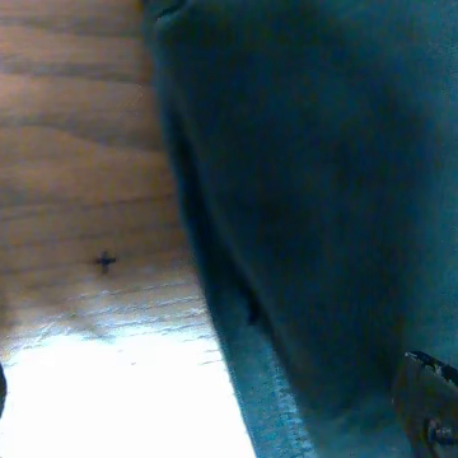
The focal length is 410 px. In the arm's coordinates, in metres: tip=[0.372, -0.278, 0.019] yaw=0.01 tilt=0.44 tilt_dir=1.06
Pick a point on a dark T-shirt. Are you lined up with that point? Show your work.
Dark T-shirt: at (384, 125)
Where the gripper would land: (176, 337)
Gap right in the image ≈ 0.059 m
Gap up in the image ≈ 0.062 m
Image right, in the arm's axes = (cos(yaw), sin(yaw)) = (cos(0.01), sin(0.01)) = (1.000, 0.010)
Image up, in the arm's axes = (-sin(yaw), cos(yaw)) = (-0.010, 1.000)
Move = gap right × image right + gap up × image up = 0.059 × (1.000, 0.010) + 0.062 × (-0.010, 1.000) = (0.058, 0.063) m
Goal = tip + move = (0.372, -0.278) + (0.058, 0.063) = (0.430, -0.215) m
Distance to move = √(0.058² + 0.063²) = 0.086 m
Lined up (within 0.02 m)? 0.086 ≥ 0.02, so no
